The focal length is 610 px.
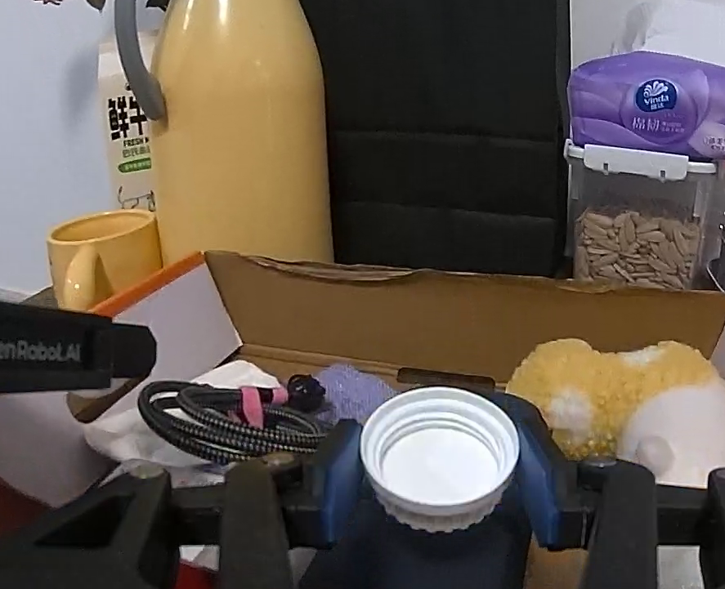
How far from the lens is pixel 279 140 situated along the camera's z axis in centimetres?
41.2

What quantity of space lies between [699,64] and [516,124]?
0.15 metres

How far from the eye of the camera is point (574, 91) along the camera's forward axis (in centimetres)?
41.1

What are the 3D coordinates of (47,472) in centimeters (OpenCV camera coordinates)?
(-15.0, 8.2, 24.9)

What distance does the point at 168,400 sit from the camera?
0.25 meters

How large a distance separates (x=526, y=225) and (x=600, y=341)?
17.8 cm

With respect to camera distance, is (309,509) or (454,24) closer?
(309,509)

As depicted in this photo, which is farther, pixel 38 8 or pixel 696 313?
pixel 38 8

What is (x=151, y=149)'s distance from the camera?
42.9 cm

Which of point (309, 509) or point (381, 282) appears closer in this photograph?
point (309, 509)

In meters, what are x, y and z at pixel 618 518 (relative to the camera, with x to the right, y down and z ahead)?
(0.035, 0.031, 0.074)

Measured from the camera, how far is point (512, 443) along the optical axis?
0.417ft

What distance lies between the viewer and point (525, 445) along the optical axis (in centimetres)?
12.2

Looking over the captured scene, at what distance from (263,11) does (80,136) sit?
0.54 meters

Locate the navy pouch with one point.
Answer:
(430, 551)

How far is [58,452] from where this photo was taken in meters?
0.26

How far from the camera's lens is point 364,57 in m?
0.49

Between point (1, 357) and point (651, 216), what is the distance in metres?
0.42
